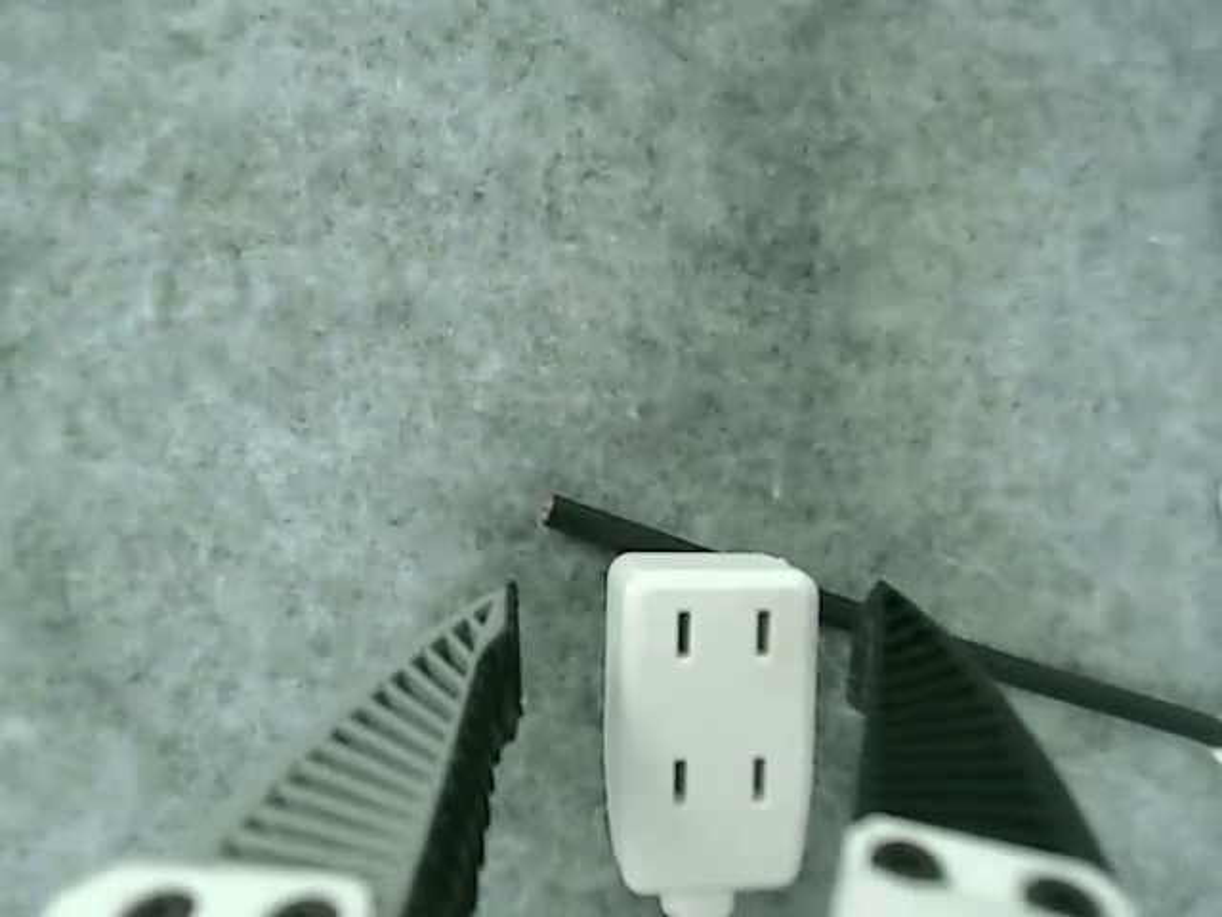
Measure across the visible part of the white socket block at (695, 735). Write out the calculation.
Real size ~ 3.1 cm
Opposite edges: (604, 735), (814, 735)
Size in pixels = 814 - 604 = 210 px
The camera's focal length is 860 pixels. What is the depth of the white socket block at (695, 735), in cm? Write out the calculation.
Depth = focal length * real size / size in pixels = 860 * 3.1 / 210 = 12.7 cm
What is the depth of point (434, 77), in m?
0.14
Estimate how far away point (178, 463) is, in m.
0.14
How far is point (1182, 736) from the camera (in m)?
0.16
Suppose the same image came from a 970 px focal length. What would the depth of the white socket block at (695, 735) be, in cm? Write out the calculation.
Depth = focal length * real size / size in pixels = 970 * 3.1 / 210 = 14.3 cm
